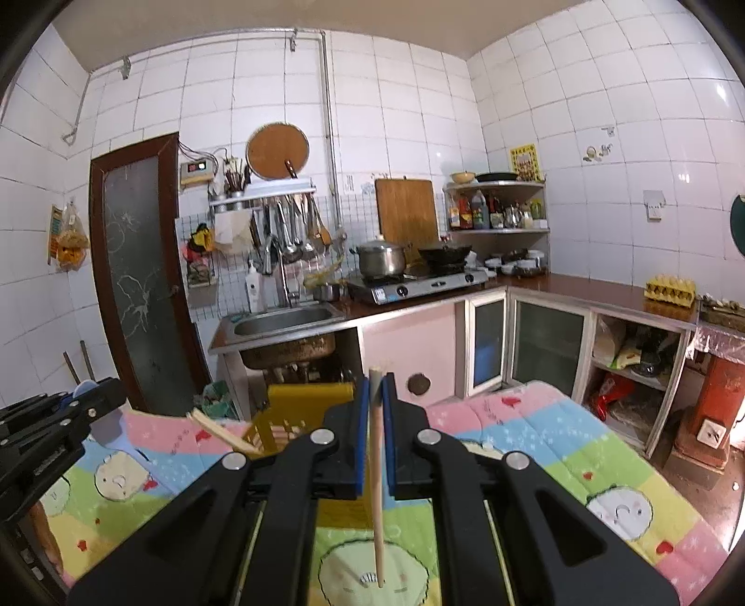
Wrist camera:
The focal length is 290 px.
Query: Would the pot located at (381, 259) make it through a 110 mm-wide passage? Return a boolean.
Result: False
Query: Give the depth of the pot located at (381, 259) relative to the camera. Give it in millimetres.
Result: 1384 mm
